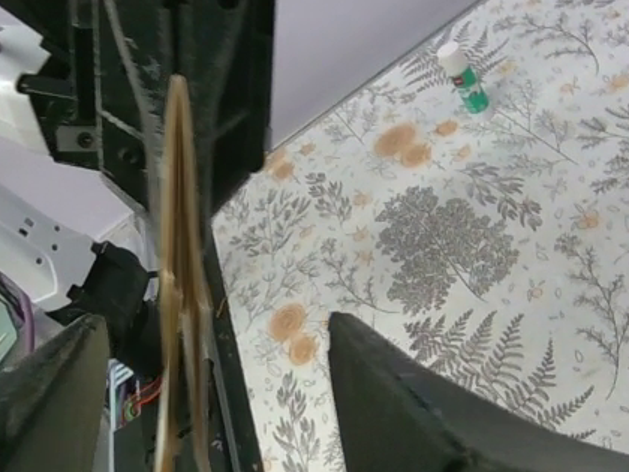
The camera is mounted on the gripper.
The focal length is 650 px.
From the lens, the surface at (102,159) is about 22.1 centimetres away.
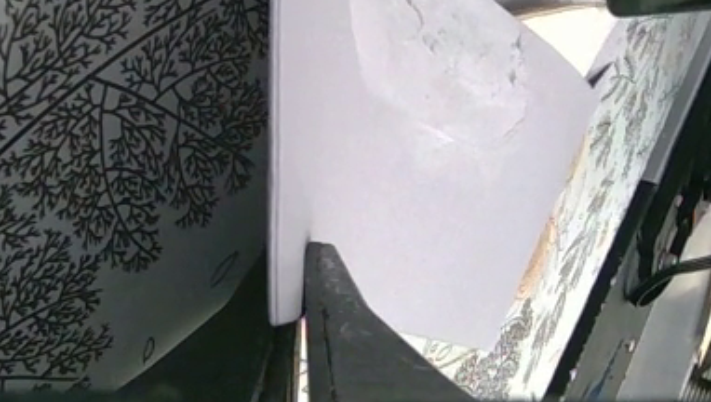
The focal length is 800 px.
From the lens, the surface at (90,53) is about 10.2 centimetres away.
